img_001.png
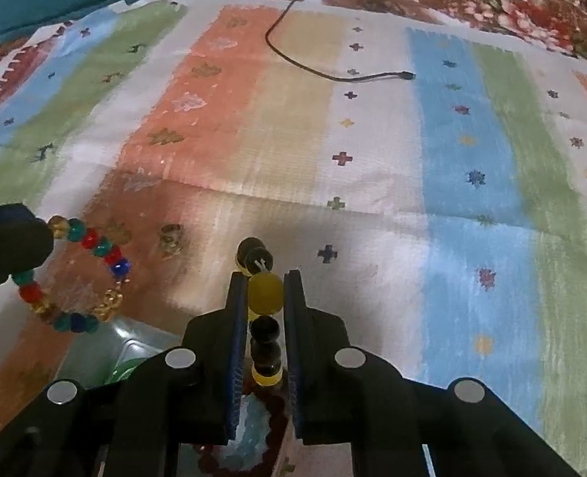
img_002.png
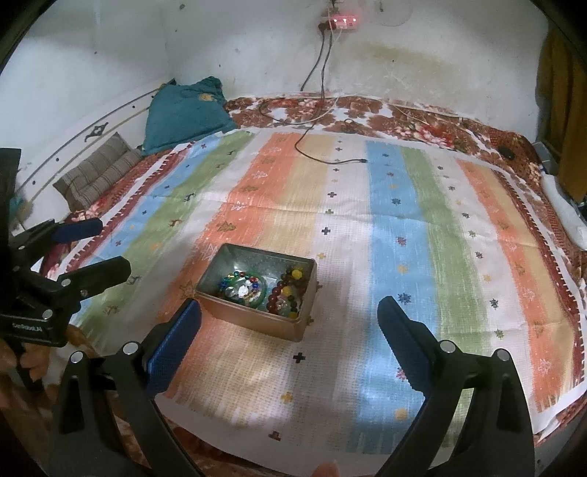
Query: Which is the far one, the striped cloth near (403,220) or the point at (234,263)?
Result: The striped cloth near (403,220)
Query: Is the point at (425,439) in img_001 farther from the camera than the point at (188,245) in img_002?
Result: No
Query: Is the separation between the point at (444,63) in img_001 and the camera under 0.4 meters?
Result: No
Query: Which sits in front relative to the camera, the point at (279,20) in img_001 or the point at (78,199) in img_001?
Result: The point at (78,199) in img_001
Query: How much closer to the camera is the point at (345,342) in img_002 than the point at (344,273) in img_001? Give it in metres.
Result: 0.044 meters
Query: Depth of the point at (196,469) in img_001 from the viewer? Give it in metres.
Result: 0.218 meters
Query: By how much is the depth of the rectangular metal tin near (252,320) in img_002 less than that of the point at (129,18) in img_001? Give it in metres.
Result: 0.296 meters
